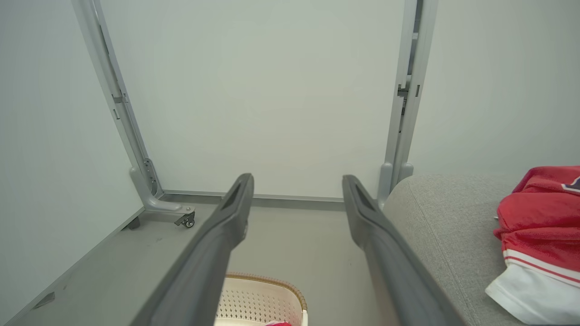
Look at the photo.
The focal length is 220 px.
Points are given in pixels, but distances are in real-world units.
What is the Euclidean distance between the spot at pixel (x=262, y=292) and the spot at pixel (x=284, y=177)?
17.0 inches
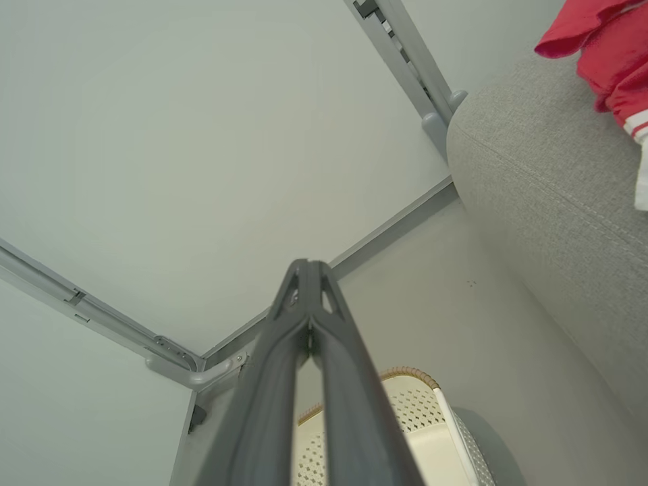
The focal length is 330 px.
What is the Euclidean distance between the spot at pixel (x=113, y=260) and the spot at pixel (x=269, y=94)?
22.3 inches
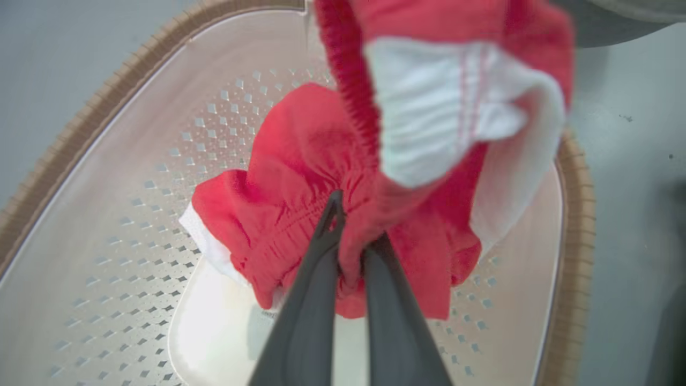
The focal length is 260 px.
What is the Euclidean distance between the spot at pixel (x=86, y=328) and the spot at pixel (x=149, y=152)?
4.4 inches
